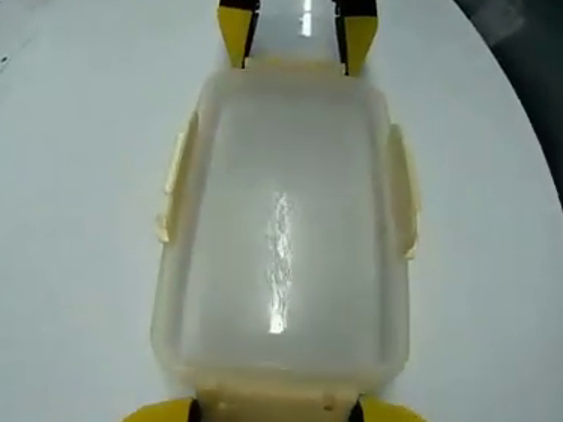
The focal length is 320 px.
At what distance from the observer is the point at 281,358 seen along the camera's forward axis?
12.2 cm

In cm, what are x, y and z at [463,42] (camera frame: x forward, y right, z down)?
(26.1, 18.8, -18.4)

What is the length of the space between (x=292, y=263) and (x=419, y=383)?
0.083 metres

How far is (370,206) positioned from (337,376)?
0.268ft

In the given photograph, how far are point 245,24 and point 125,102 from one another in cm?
10.0

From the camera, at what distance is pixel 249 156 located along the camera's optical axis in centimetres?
16.8

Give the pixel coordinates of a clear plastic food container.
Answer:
(284, 244)

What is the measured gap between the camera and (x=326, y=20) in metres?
0.252

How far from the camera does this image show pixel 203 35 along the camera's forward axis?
9.30 inches

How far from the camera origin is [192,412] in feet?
0.290

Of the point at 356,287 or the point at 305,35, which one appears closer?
the point at 356,287

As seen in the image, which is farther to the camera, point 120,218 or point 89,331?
point 120,218

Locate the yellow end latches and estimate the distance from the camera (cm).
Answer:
(279, 412), 10.0 cm

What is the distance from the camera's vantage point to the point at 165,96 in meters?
0.198

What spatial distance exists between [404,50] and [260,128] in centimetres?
16.1

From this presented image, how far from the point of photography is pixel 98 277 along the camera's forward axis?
0.139 metres

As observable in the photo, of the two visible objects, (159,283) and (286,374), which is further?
(159,283)

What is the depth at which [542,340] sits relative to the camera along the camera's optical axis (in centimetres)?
12.7

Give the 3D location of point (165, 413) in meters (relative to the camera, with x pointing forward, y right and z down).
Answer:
(0.083, -0.038, 0.065)
